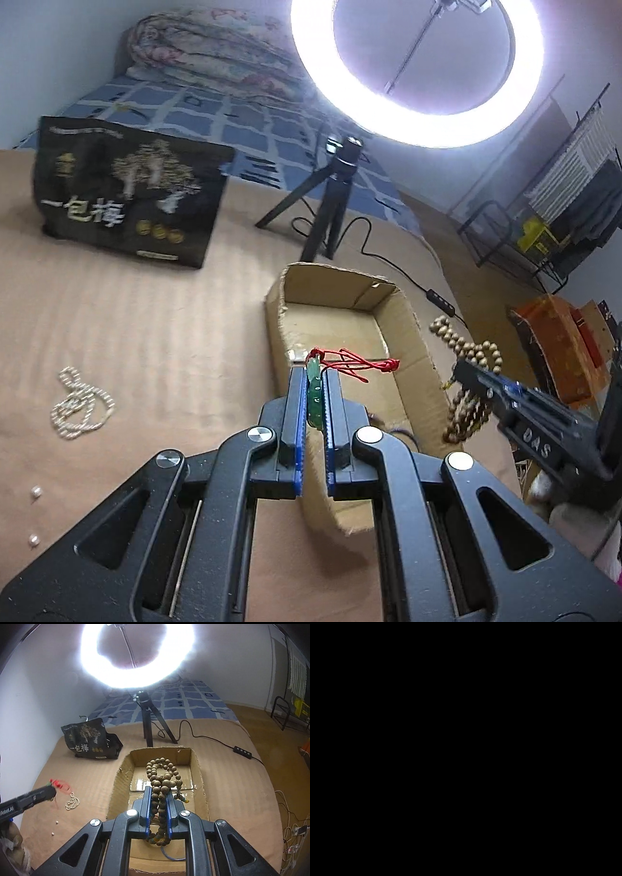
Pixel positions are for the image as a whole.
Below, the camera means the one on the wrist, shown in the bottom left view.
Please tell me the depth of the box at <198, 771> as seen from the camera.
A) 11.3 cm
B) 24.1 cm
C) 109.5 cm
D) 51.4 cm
B) 24.1 cm

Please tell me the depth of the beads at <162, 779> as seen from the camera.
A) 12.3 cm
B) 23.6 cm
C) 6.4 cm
A) 12.3 cm

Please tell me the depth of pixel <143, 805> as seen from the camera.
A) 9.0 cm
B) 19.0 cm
A) 9.0 cm

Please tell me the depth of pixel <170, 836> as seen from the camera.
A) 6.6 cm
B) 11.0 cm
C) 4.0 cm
A) 6.6 cm

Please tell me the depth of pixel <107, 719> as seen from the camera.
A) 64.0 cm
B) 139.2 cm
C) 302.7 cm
A) 64.0 cm

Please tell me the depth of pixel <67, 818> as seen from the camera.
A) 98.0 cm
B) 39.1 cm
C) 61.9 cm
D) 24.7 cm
D) 24.7 cm

